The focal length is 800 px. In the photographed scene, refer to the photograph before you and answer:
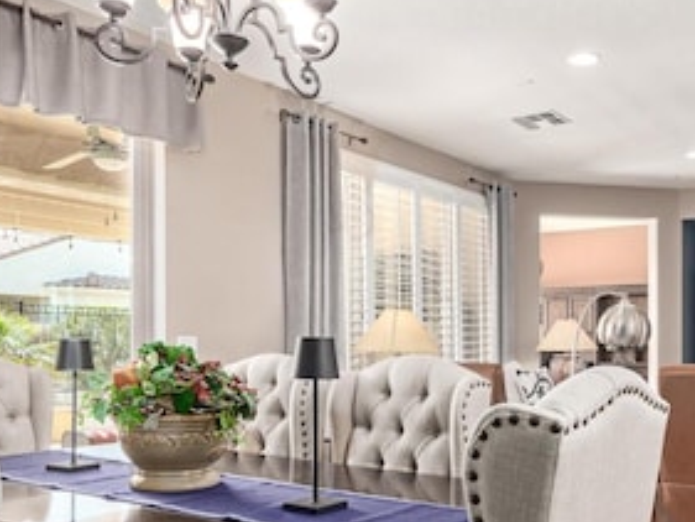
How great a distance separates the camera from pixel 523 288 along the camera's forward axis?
277 inches

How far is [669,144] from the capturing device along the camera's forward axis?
586 cm

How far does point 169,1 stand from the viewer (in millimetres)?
2280

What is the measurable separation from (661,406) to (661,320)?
21.3 ft

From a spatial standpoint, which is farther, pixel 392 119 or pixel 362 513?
pixel 392 119

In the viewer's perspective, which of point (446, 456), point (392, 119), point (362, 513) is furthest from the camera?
point (392, 119)

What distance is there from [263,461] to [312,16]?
1.24 metres

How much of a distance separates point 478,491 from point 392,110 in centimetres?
438

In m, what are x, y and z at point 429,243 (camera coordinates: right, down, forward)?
(0.65, -0.12, 6.21)

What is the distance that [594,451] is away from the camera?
3.59 feet

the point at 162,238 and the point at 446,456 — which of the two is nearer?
the point at 446,456

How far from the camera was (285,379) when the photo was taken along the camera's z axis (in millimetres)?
2664

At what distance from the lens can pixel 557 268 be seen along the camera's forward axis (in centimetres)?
1075

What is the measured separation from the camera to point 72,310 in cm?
385

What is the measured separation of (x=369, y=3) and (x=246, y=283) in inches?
63.2

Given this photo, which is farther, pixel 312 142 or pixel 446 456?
pixel 312 142

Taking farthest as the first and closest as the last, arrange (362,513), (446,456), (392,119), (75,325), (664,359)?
1. (664,359)
2. (392,119)
3. (75,325)
4. (446,456)
5. (362,513)

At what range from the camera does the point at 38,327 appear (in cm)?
368

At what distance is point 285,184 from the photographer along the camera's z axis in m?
4.68

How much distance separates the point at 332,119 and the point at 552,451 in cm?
442

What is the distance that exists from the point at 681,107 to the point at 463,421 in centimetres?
366

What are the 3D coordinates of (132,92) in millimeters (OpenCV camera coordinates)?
(-934, -726, 3790)

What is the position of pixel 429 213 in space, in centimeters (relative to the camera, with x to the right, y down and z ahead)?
(65, -35, 627)
